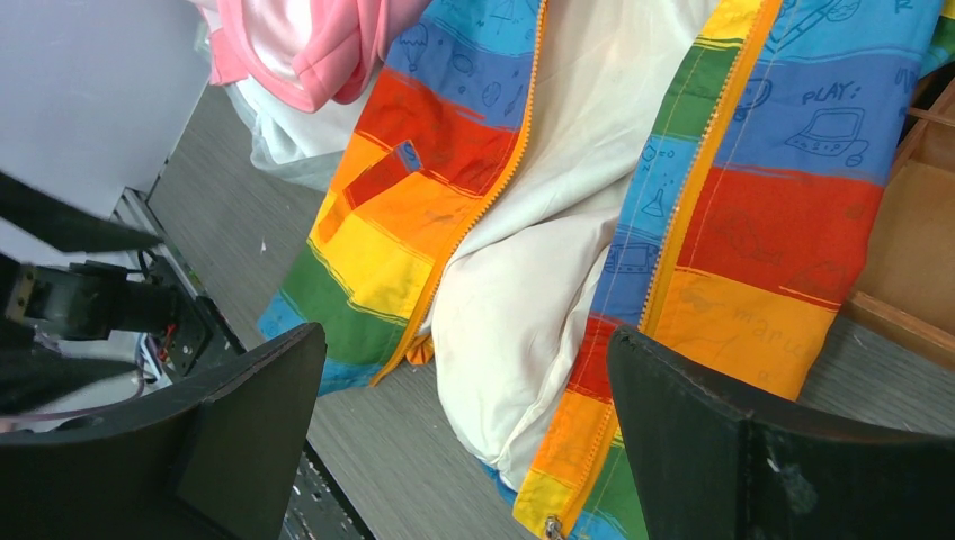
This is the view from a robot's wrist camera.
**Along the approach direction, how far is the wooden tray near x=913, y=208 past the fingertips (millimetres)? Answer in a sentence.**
Projected onto the approach axis, the distance from the fingertips to the wooden tray near x=913, y=208 comes to 104 mm.

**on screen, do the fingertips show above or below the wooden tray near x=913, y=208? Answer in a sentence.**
In the photo, the fingertips are below the wooden tray near x=913, y=208.

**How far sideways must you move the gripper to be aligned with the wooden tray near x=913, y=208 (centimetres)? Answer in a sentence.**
Lining my fingers up with the wooden tray near x=913, y=208 takes a sideways move of 23.2 cm to the right.

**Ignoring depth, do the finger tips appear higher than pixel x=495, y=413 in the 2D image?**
Yes.

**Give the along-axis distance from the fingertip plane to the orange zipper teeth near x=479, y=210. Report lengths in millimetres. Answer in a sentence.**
Measured along the approach axis, the fingertips are short of the orange zipper teeth near x=479, y=210 by 160 mm.

